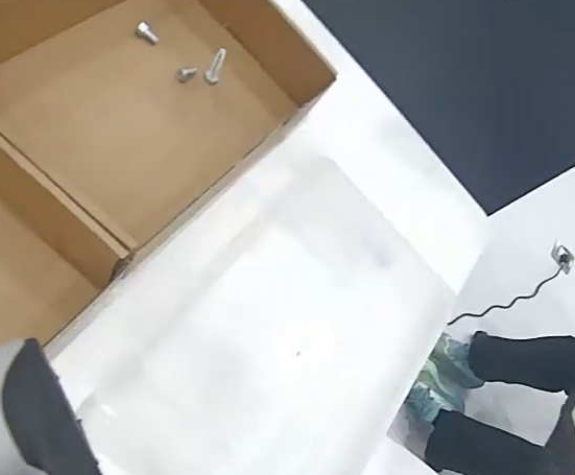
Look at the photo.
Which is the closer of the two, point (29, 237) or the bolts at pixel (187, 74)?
Point (29, 237)
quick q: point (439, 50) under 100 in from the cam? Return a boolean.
True
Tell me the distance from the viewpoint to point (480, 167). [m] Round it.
Approximately 1.34 m
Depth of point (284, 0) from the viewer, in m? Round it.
Approximately 0.70 m
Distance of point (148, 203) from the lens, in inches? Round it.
Approximately 19 in
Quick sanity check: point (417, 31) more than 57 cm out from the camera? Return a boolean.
True
